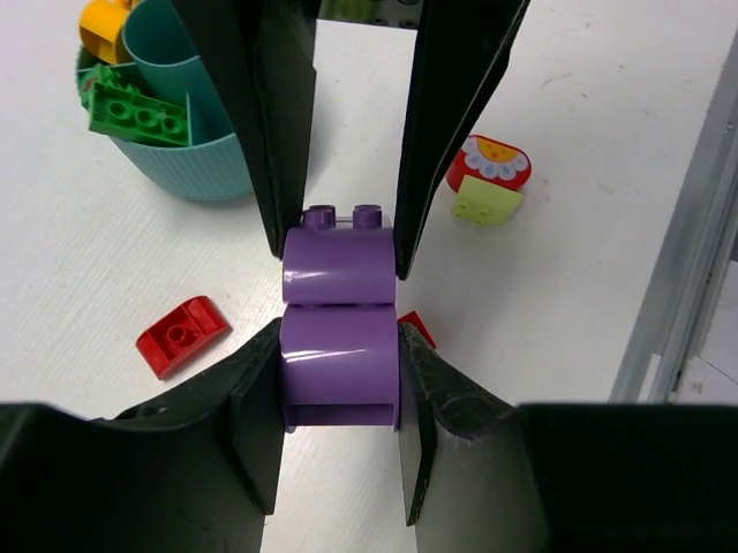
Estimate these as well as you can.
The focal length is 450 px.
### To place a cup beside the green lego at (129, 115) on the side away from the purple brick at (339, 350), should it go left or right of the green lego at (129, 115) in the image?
left

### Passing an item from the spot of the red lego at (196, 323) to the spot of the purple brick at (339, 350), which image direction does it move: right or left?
right

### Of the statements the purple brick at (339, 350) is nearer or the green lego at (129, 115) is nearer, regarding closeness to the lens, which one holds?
the purple brick is nearer

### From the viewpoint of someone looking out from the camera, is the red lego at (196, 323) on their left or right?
left

